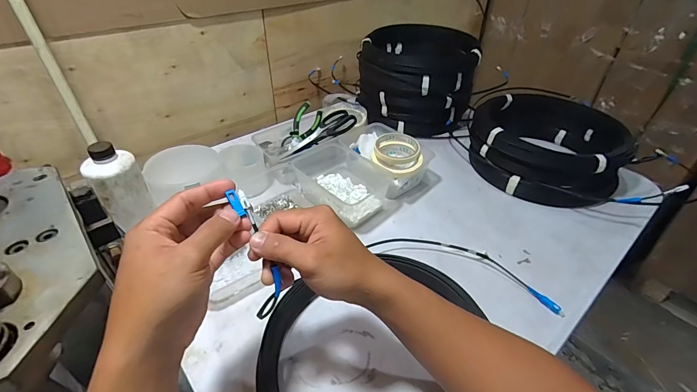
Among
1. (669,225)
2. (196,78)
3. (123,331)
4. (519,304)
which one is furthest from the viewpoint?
(669,225)

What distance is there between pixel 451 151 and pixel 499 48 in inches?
33.01

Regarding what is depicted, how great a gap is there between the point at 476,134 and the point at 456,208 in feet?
0.560

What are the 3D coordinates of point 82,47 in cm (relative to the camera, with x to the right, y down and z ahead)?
(-50.2, -28.0, 64.5)

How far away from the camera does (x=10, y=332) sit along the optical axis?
213mm

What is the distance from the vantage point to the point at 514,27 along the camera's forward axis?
129.3 centimetres

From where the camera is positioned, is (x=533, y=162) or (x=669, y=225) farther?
(x=669, y=225)

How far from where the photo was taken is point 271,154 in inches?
28.79

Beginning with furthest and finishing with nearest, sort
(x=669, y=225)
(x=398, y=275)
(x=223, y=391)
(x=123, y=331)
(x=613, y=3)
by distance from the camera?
(x=669, y=225), (x=613, y=3), (x=223, y=391), (x=398, y=275), (x=123, y=331)

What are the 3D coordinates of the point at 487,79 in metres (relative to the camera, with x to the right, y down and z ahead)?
(0.590, -0.492, 1.447)

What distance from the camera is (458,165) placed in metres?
0.751

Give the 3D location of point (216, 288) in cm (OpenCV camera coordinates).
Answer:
(-19.4, 13.7, 50.5)

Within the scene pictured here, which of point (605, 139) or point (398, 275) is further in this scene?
point (605, 139)

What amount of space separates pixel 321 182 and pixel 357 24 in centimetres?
64.3

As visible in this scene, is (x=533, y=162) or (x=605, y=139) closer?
(x=533, y=162)

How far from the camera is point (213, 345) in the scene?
0.437m

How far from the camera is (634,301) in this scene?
4.287ft

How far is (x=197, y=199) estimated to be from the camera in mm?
294

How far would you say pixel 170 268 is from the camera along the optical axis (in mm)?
235

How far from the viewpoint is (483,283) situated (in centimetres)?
50.6

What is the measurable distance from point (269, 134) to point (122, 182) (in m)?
0.310

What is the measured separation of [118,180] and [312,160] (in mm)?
339

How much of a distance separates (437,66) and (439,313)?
749 millimetres
